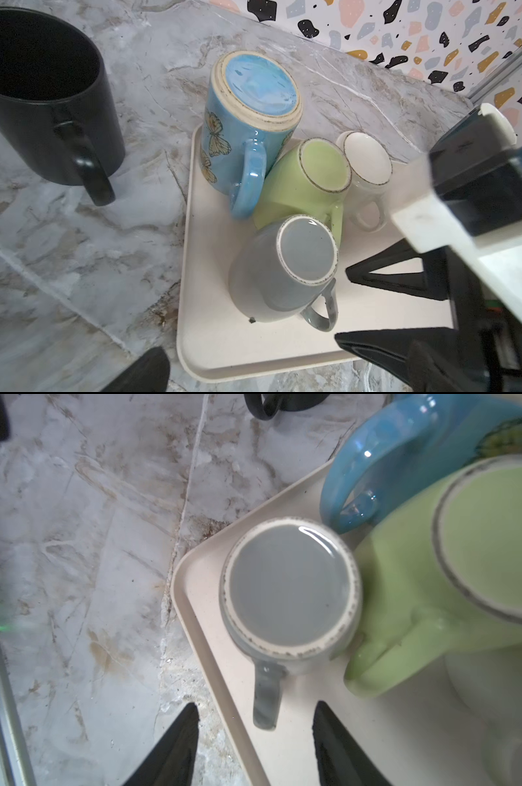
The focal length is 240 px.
To land the fingertips on the blue butterfly mug at [247, 117], translate the gripper 3 cm to the left, 7 cm up and 14 cm forward.
From the fingertips, the distance to the white mug at [367, 170] comes to 22 cm.
Aiming the tool tip at the green mug at [307, 181] without moving forward requires 2 cm to the right and 2 cm up.
